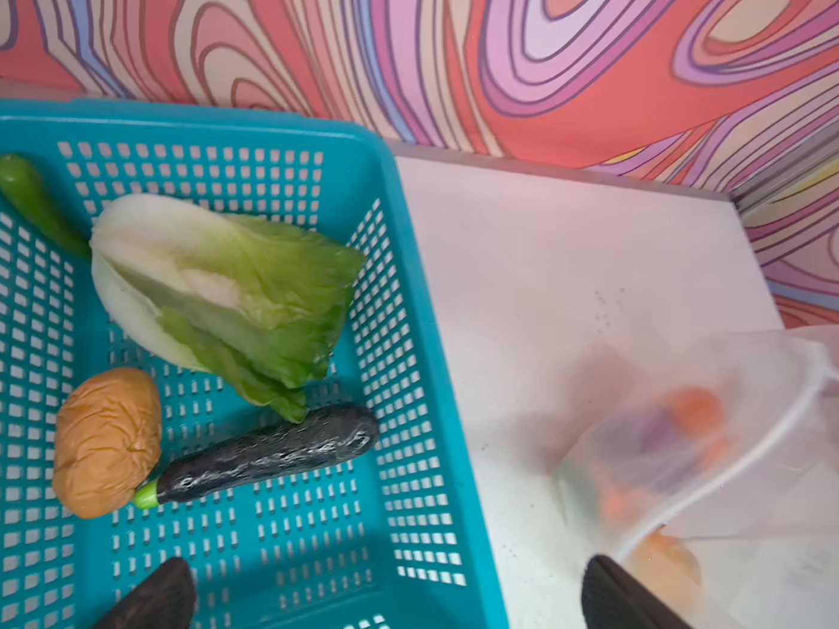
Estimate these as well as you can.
The displacement from the fingertips to the teal basket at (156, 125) in the end-effector frame is 144mm left, 94mm up and 230mm forward.
The tan potato sits 211mm from the gripper's fingertips.
The along-axis distance from the fingertips to the cabbage works out to 167mm.
Before approaching the cabbage, the arm must first move 96mm left and 11mm up.
The dark eggplant lies to the gripper's left.
